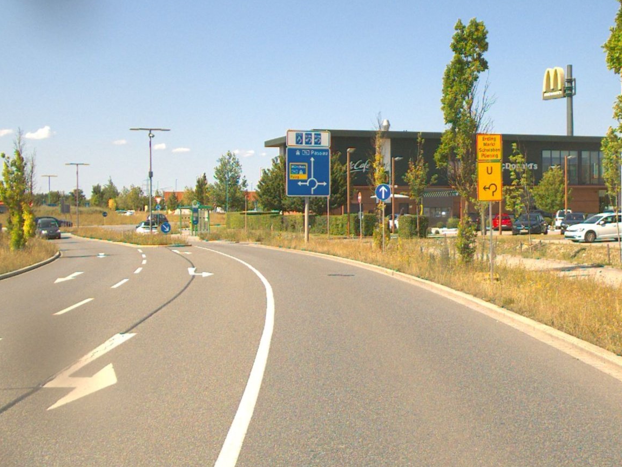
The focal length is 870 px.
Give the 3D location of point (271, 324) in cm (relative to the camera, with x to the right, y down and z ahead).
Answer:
(-58, 126, 1290)

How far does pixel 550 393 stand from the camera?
303 inches

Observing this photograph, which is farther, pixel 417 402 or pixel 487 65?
pixel 487 65

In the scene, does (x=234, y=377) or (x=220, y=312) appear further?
(x=220, y=312)

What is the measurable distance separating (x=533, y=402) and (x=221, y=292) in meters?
11.8

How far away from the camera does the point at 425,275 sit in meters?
21.5

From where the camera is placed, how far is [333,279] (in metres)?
22.4

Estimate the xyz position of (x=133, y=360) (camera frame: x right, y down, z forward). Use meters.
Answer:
(-1.89, 1.29, 9.51)

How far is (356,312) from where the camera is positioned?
47.5 feet

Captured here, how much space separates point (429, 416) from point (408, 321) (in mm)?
6468

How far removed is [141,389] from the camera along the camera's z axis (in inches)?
313

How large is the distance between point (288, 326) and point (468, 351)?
3339 mm

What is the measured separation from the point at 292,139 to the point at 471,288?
104 ft

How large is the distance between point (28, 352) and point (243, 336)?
2653mm

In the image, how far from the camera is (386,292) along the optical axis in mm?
18597

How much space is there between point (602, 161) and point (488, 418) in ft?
95.4

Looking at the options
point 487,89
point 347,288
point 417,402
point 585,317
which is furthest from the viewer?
point 487,89

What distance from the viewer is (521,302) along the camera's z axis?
1437 centimetres

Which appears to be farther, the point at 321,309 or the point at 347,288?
the point at 347,288

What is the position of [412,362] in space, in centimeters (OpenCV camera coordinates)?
(109, 132, 932)

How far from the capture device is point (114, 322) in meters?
13.3

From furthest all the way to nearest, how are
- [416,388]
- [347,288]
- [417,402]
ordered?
[347,288] → [416,388] → [417,402]

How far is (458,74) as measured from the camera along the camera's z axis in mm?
22116
